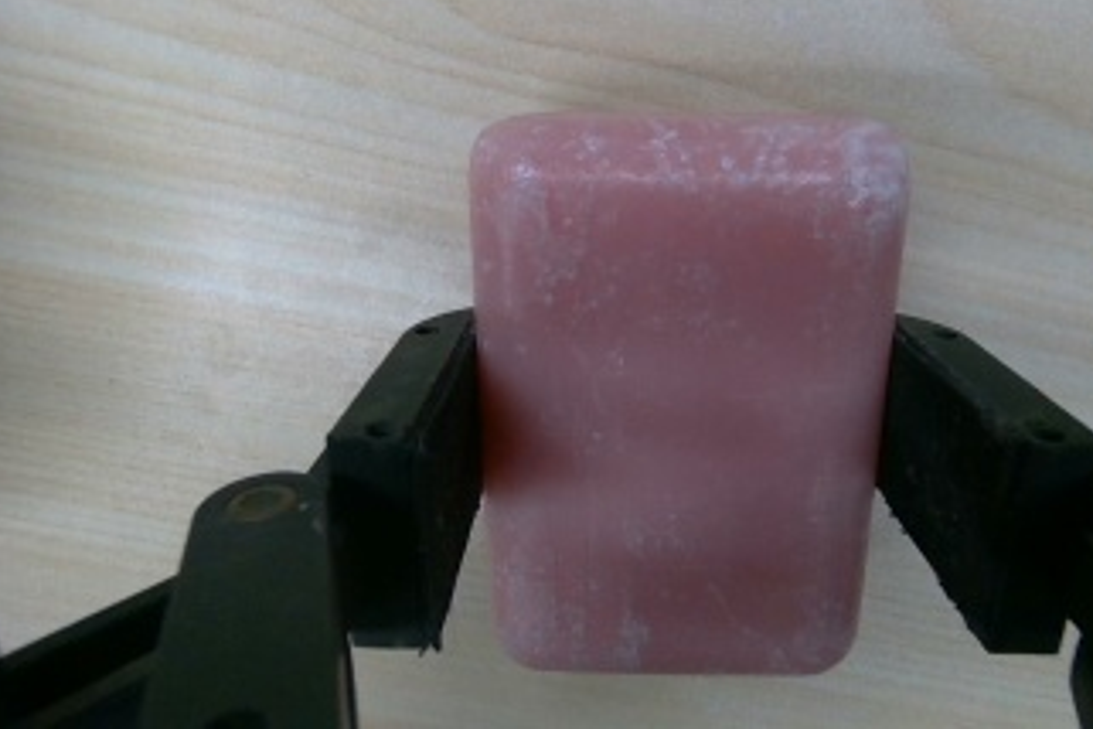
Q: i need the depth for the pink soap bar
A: About 74 mm.
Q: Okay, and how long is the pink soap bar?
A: About 63 mm.
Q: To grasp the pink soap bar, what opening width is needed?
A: About 44 mm.
